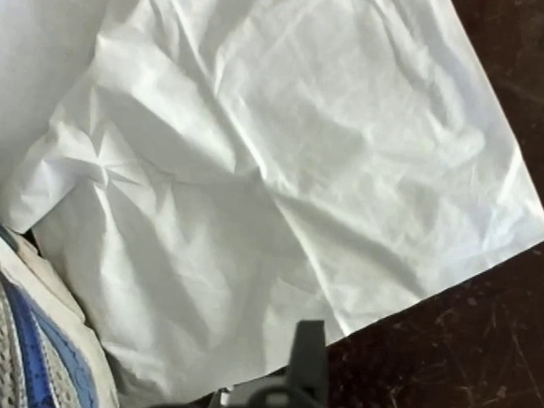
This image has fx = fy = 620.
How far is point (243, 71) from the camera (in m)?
0.24
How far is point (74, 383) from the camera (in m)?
0.24
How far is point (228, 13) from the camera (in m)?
0.24
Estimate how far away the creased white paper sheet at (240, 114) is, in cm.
24.2
